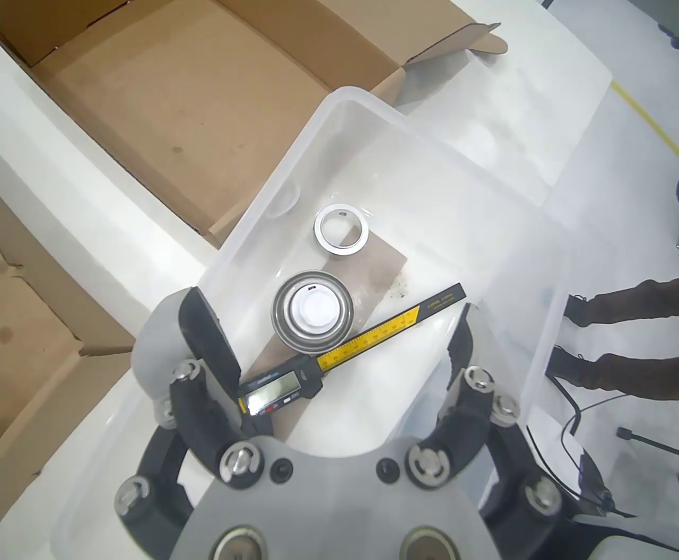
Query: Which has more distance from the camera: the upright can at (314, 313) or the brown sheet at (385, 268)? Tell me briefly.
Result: The brown sheet is more distant.
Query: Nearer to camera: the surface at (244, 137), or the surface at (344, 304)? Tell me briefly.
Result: The nearer one is the surface at (344, 304).
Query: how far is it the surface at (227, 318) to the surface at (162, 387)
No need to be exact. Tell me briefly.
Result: It comes to 13 cm.
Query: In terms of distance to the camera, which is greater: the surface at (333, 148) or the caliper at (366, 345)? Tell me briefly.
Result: The caliper at (366, 345) is the more distant one.
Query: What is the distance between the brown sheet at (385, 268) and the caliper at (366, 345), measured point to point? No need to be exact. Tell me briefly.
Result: I get 8 cm.
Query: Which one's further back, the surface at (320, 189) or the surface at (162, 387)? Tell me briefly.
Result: The more distant is the surface at (320, 189).
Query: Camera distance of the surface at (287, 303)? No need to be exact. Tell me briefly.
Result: It's roughly 20 cm from the lens.
